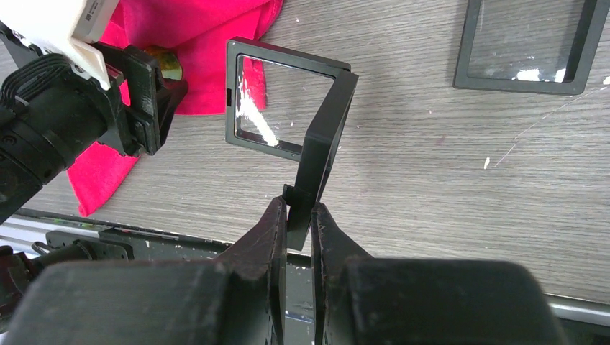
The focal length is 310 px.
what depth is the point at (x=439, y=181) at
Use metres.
0.239 m

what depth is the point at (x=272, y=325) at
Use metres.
0.079 m

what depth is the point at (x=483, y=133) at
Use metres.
0.220 m

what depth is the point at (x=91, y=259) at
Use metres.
0.443 m

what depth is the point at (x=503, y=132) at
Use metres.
0.214 m

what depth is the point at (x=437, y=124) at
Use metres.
0.231 m

